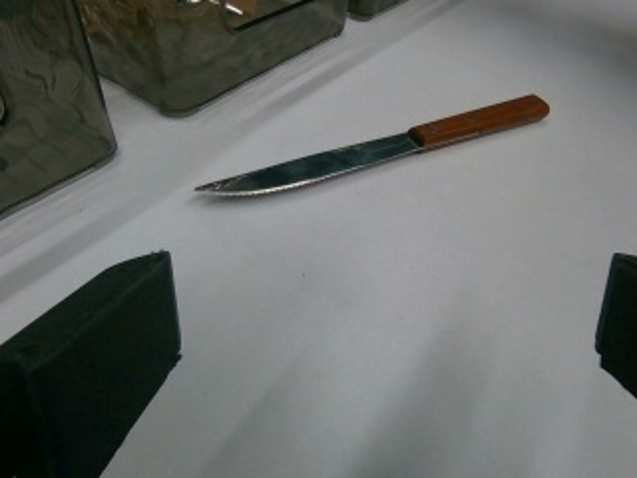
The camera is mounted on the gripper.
The wooden-handled knife near (375, 154) — depth (centimeters)? -> about 20.3 centimetres
Estimate the true distance between the wooden-handled knife near (375, 154) and the surface at (287, 192). (Unit: centimeters) -> about 4.7 centimetres
Length of the straight line joining the surface at (108, 285) and the surface at (251, 415) (centimeters)? -> about 7.2 centimetres
From where the camera stands, is the surface at (90, 122) or the surface at (108, 285) closer? -> the surface at (108, 285)
Which one is closer to the lens, the surface at (150, 194) or the surface at (251, 415), in this image? -> the surface at (251, 415)
Estimate how far from the lens the surface at (114, 359) is. (Unit: centimeters) -> about 6.7 centimetres
